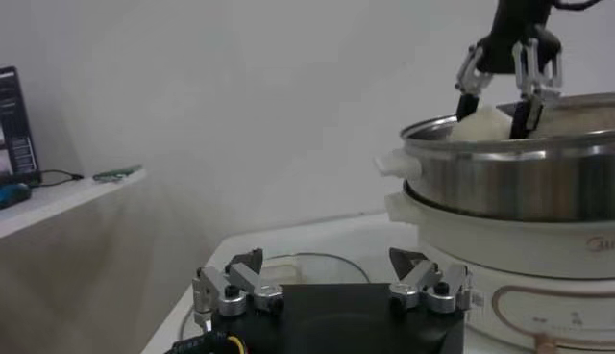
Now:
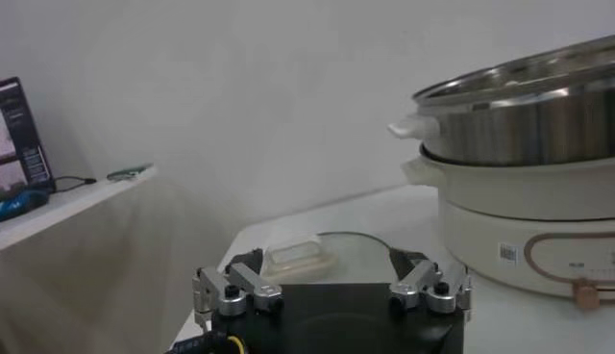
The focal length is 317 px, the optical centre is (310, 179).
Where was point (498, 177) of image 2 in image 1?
[472, 226]
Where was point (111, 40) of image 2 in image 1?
[114, 40]
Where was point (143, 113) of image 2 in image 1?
[138, 114]
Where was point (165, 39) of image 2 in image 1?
[168, 44]
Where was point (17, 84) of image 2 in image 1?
[14, 73]
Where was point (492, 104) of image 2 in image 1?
[474, 156]
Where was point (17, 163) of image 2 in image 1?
[5, 152]
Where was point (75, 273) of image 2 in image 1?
[52, 266]
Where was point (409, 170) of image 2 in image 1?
[391, 204]
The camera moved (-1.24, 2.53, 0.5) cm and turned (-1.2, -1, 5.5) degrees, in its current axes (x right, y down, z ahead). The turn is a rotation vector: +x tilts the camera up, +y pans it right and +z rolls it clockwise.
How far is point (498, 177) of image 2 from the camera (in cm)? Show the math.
In image 1: (472, 226)
Lens distortion: small
Corrected for the turn = (472, 226) rotated by (1.2, 1, -5.5) degrees = (482, 204)
Shift in y = 204 - 177 = 27 px
Pixels from centre = 204 - 179 = 25 px
Depth = (focal length · move down - pixels from centre · move ahead) / shift = (317 · 2.53 - 25 · 0.5) / 27 = (802.01 - 12.5) / 27 = 789.51 / 27 = 29.2 cm
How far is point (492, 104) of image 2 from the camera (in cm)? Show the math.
In image 1: (474, 156)
Lens distortion: small
Corrected for the turn = (474, 156) rotated by (1.2, 1, -5.5) degrees = (478, 133)
Shift in y = 133 - 104 = 29 px
Pixels from centre = 133 - 179 = -46 px
Depth = (focal length · move down - pixels from centre · move ahead) / shift = (317 · 2.53 - (-46) · 0.5) / 29 = (802.01 - (-23)) / 29 = 825.01 / 29 = 28.4 cm
